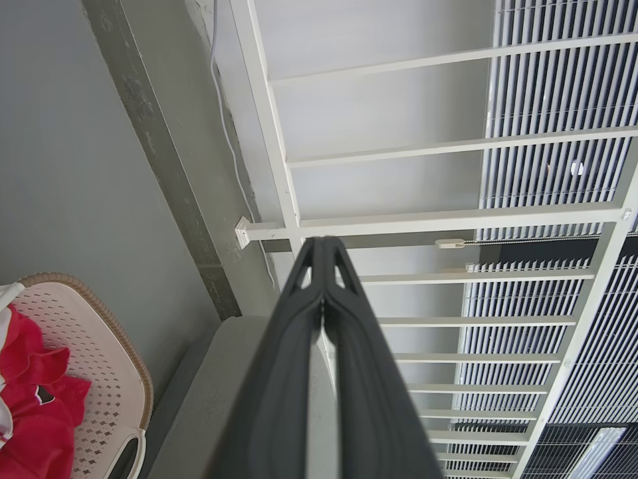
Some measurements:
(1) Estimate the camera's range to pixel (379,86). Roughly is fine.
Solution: 0.88m
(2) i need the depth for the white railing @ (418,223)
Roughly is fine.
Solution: 0.85m
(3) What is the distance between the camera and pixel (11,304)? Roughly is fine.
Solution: 0.37m
